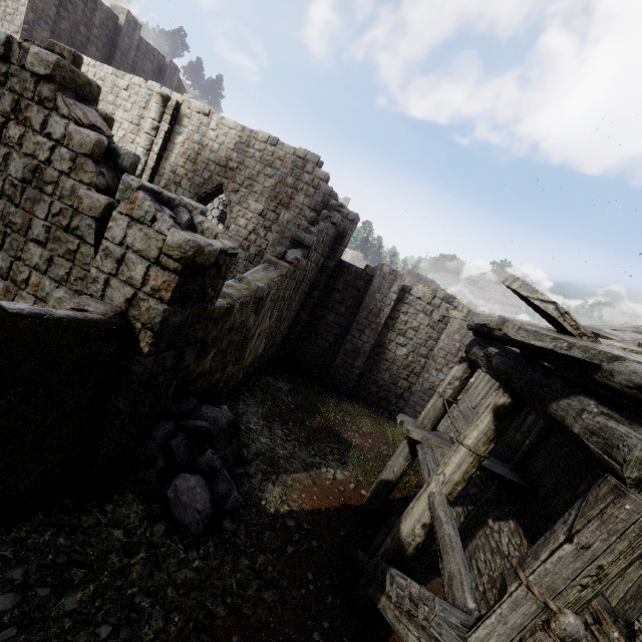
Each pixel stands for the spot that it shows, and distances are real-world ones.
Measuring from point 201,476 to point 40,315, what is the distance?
3931 mm

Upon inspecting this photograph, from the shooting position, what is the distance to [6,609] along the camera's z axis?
3.48m

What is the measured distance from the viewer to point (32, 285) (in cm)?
539

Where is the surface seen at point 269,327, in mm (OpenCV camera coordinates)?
(-1802, 227, 11195)

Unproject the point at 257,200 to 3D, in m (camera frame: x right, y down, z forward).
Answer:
(-2.86, -5.43, 14.43)

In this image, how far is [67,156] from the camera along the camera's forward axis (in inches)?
199

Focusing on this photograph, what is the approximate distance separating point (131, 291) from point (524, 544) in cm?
774

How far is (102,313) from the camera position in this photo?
4.24 meters

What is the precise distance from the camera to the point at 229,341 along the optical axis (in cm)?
842

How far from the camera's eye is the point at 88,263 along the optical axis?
5.14 metres

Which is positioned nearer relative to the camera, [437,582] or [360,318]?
[437,582]

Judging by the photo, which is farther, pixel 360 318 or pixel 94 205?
pixel 360 318

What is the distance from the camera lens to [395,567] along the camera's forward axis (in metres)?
5.00

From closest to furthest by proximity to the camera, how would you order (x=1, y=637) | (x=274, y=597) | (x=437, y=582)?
(x=1, y=637), (x=274, y=597), (x=437, y=582)

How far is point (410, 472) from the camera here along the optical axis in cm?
1077

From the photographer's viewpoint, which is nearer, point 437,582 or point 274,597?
point 274,597

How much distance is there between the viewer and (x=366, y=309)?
48.8ft

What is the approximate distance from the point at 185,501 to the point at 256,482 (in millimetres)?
1976

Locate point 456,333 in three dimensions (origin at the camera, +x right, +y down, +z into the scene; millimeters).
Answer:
(6404, 591, 15125)

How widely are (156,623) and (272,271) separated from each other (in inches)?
307

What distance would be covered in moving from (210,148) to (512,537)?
17128mm

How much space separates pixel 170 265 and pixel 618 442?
5126mm

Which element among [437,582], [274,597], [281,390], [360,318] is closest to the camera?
[274,597]
